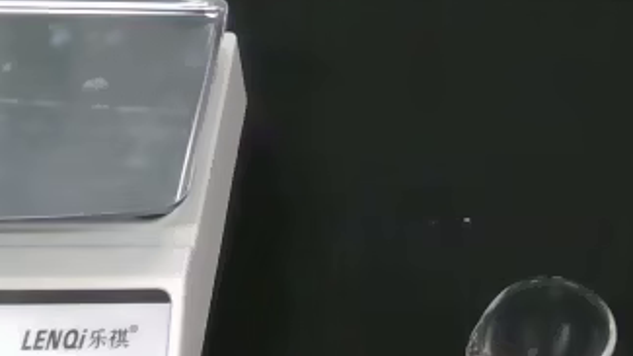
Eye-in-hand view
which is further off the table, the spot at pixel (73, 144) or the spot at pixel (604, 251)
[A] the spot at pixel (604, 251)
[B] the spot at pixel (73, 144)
B
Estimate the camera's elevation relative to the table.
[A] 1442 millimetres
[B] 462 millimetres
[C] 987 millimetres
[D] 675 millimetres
B
